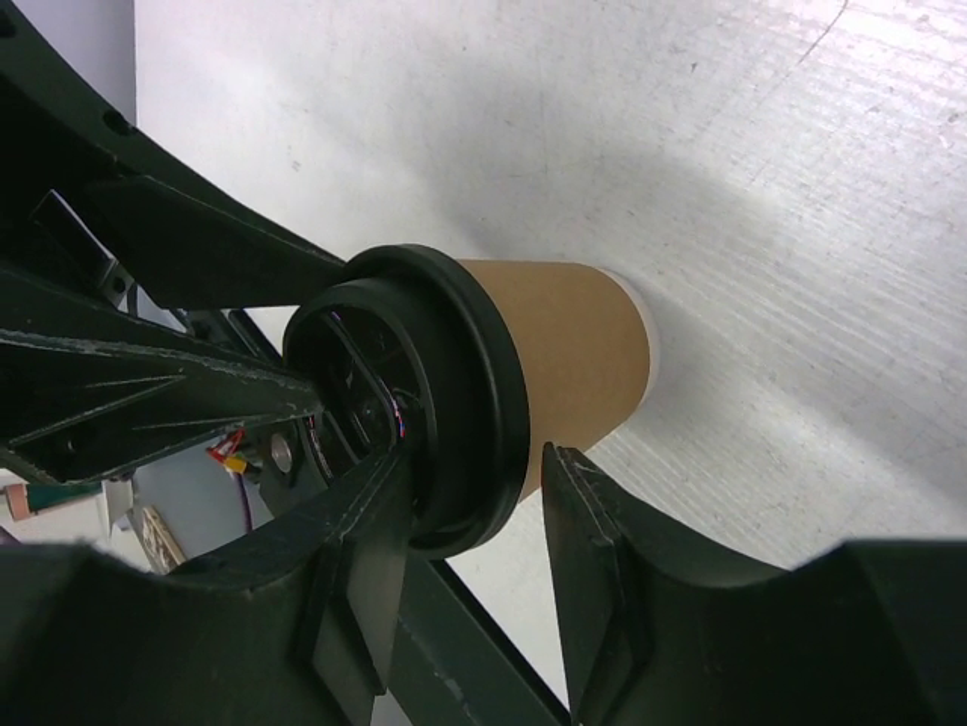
**Determine how far the end effector tips are from the tan kraft paper cup near (579, 324). Use m.**
0.050 m

